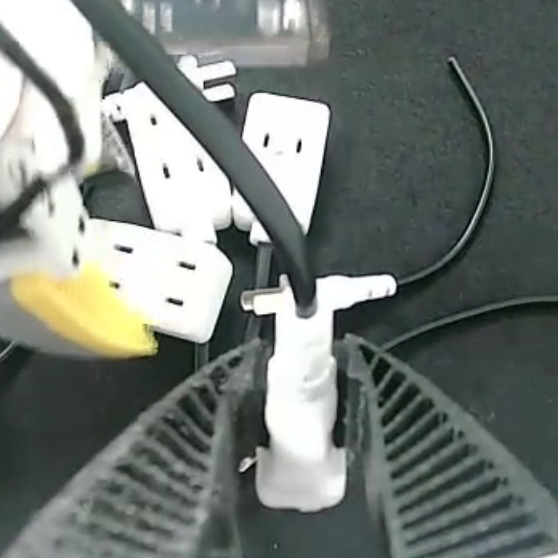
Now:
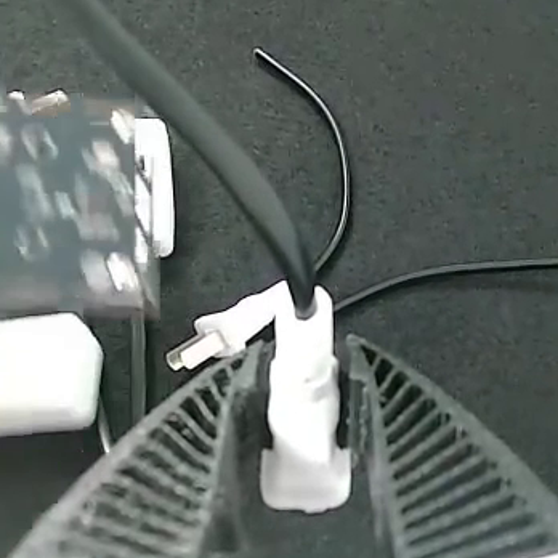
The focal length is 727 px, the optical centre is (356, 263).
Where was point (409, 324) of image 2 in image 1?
[528, 345]
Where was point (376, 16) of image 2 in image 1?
[537, 31]
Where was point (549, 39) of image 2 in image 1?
out of view
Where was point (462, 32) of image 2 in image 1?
out of view
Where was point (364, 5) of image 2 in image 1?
[527, 18]
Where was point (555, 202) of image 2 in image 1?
out of view
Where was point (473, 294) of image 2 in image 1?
out of view
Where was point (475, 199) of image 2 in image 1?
out of view
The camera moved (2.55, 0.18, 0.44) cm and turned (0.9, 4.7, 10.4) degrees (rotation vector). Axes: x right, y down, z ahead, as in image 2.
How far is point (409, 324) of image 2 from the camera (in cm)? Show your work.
Same point in image 1: (528, 345)
Lens distortion: small
Without the rotation = (528, 345) rotated by (-0.9, -4.7, -10.4) degrees = (479, 328)
Disparity in x = 479 - 409 = 70 px
Pixels from centre = 479 - 356 = 123 px
Depth = (focal length × move right - pixels from centre × move ahead) / disparity = (727 × 2.55 - 123 × 0.44) / 70 = (1853.85 - 54.12) / 70 = 1799.73 / 70 = 25.7 cm
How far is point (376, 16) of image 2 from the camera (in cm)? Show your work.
Same point in image 1: (537, 31)
Lens distortion: small
Without the rotation = (537, 31) rotated by (-0.9, -4.7, -10.4) degrees = (432, 24)
Disparity in x = 432 - 376 = 56 px
Pixels from centre = 432 - 356 = 76 px
Depth = (focal length × move right - pixels from centre × move ahead) / disparity = (727 × 2.55 - 76 × 0.44) / 56 = (1853.85 - 33.44) / 56 = 1820.41 / 56 = 32.5 cm
